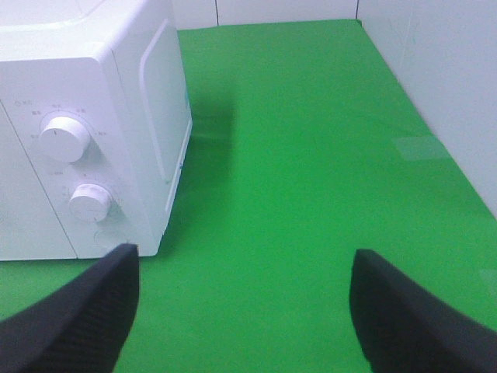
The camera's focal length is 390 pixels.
[request] If I rotate the picture 90 degrees clockwise, is the gripper above or below the white knob at (x=64, y=139)?
A) below
B) above
[reply] A)
[request] Which side of the frame should the arm head for if it wants to touch the white knob at (x=64, y=139): left or right?
A) left
B) right
[reply] A)
[request] From the viewpoint of someone looking out from the camera, is the microwave at (x=95, y=116) on their left or right?
A) right
B) left
[reply] B)
